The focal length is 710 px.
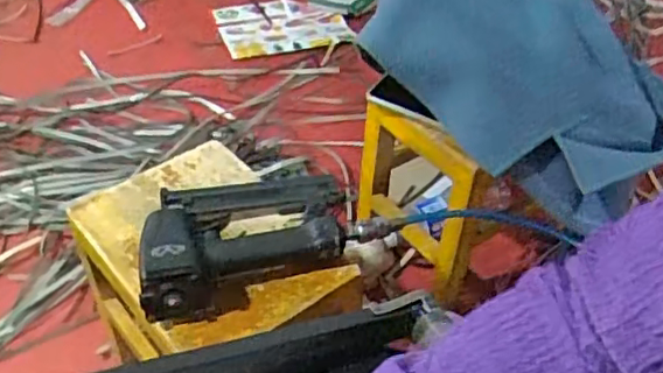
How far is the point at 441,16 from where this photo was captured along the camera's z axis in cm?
86.9

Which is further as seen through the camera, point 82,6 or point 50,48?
point 82,6

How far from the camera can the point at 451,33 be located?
34.10 inches

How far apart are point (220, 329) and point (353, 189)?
523 millimetres

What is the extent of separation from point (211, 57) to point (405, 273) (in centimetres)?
67.6

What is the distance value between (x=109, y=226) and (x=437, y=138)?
38.9 centimetres

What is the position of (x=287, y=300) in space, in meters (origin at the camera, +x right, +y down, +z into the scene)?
(-0.042, 0.109, 0.679)

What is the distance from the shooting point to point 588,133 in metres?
0.819

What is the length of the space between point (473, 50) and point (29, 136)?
31.38 inches

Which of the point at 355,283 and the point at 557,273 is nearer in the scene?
the point at 557,273

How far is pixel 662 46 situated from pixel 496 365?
4.679 ft

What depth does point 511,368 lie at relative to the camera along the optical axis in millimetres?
342

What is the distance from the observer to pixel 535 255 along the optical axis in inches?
42.32

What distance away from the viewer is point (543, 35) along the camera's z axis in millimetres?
840

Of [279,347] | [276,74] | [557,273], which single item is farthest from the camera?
[276,74]

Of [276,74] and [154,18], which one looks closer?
[276,74]

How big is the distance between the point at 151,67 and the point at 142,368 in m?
1.135

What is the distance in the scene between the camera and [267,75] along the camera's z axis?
1418mm

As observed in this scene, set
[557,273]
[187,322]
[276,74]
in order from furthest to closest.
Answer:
[276,74], [187,322], [557,273]

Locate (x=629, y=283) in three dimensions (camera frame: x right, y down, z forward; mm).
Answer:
(135, 44, 321)

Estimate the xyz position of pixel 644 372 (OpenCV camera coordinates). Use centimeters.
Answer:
(14.7, 8.7, 33.3)

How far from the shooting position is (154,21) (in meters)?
1.567

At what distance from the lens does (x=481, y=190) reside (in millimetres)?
833
